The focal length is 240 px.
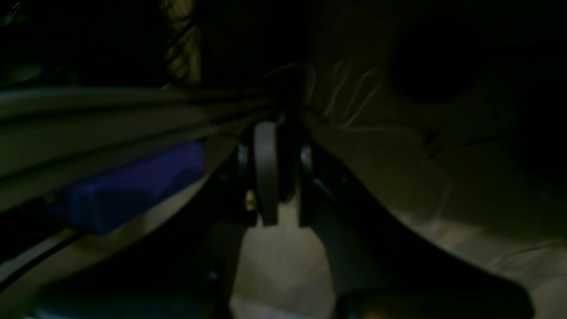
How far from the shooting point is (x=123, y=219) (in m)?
0.191

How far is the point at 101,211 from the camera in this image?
0.176 metres
